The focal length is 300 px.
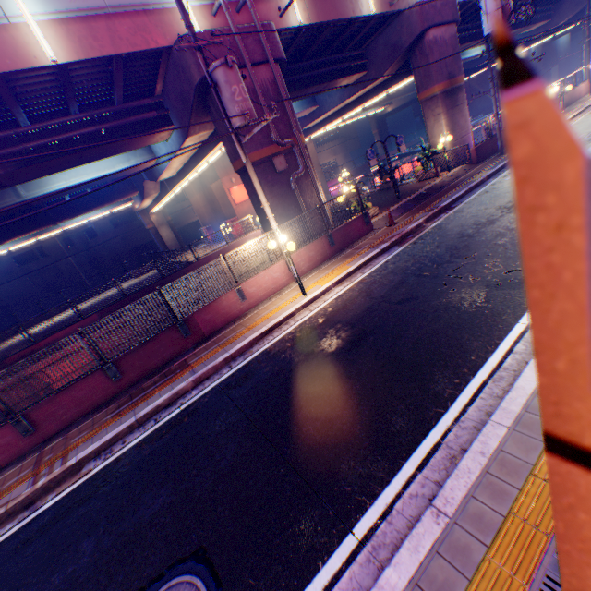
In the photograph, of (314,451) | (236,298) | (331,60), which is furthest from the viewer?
(331,60)

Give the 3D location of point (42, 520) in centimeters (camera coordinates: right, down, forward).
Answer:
(-491, 438, 575)

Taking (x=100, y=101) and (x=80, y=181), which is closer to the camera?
(x=100, y=101)

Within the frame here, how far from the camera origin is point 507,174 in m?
14.6

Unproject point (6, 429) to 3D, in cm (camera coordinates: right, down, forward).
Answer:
(-744, 346, 762)

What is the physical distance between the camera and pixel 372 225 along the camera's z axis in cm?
1395

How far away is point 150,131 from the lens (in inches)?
532

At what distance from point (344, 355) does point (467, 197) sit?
11.5 meters

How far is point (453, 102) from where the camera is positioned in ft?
61.7

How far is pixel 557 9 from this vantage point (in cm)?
3278

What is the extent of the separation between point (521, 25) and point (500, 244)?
38294mm

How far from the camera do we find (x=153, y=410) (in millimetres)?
7504

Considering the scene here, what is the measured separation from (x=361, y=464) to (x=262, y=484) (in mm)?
1575

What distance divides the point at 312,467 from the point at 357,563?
1.37 meters

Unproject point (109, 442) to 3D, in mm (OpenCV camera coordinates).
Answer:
(-4432, 3509, 7039)

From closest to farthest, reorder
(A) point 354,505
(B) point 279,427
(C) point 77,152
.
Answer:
(A) point 354,505, (B) point 279,427, (C) point 77,152

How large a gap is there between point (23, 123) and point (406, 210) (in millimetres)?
16278

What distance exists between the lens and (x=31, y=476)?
22.4 feet

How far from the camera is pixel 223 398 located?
276 inches

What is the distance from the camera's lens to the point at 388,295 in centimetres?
834

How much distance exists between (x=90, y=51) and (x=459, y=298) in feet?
43.5

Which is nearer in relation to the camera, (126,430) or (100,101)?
(126,430)
